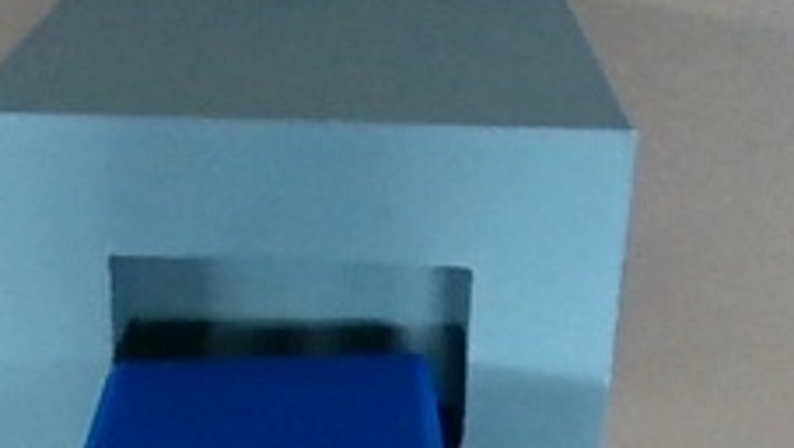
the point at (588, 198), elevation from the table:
0.079 m
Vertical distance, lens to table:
0.246 m
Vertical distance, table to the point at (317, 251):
0.079 m
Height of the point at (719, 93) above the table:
0.000 m
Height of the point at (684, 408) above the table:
0.000 m
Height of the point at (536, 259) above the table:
0.079 m
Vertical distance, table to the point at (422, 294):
0.072 m
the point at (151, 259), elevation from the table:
0.073 m
